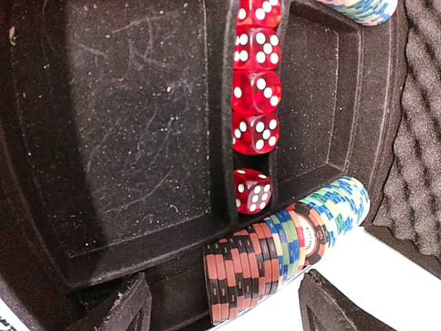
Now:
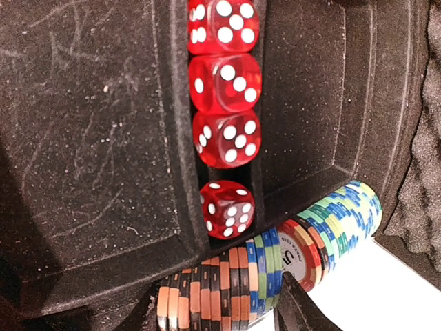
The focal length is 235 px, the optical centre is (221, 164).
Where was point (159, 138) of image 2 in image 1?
[203, 131]
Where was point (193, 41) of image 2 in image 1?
[236, 60]
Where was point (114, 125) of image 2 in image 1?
[172, 118]
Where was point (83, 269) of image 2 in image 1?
[128, 243]
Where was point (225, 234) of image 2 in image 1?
[251, 209]
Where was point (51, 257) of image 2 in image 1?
[100, 232]
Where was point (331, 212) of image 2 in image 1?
[328, 198]
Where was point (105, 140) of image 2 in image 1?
[163, 129]
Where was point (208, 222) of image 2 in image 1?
[237, 200]
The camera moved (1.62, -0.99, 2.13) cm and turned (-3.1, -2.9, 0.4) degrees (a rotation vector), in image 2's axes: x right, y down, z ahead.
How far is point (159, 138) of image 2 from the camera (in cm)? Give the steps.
In image 1: (203, 131)
Lens distortion: small
Without the rotation = (203, 131) rotated by (3.1, 2.9, -0.4) degrees = (215, 118)
Parallax in x = 215 − 159 = 56 px
Pixels from centre = 215 − 221 = -6 px
Depth = (focal length × move right − pixels from centre × move ahead) / parallax = (235 × 1.62 − (-6) × 2.13) / 56 = (380.7 − (-12.78)) / 56 = 393.48 / 56 = 7.0 cm
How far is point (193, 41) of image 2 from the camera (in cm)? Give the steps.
In image 1: (236, 60)
Lens distortion: too large to triangulate
Depth by eye ≈ 5.5 cm
